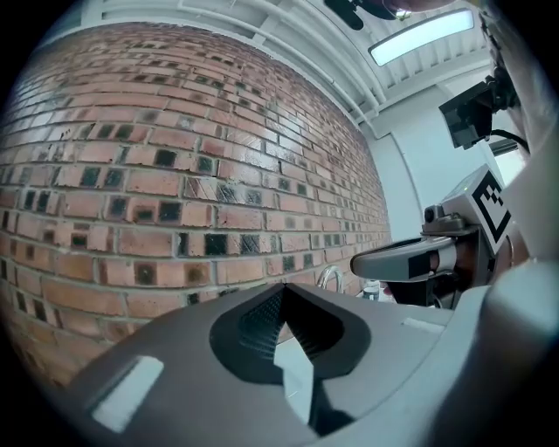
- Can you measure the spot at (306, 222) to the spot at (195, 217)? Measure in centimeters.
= 32.2
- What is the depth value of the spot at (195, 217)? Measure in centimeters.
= 24.5
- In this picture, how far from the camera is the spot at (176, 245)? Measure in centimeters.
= 21.6
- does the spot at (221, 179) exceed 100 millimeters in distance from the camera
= yep
